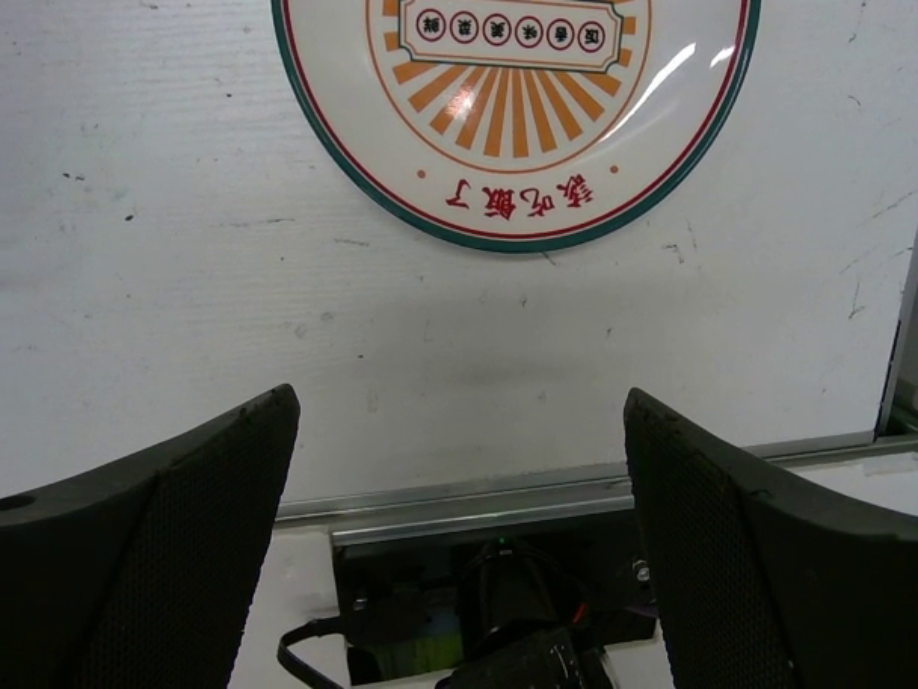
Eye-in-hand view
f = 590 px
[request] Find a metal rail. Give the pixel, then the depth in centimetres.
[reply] x=574, y=493, 35.5 cm
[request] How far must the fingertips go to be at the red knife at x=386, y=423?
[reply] I can't answer that: there isn't a red knife in the photo.
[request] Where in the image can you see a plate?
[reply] x=514, y=86
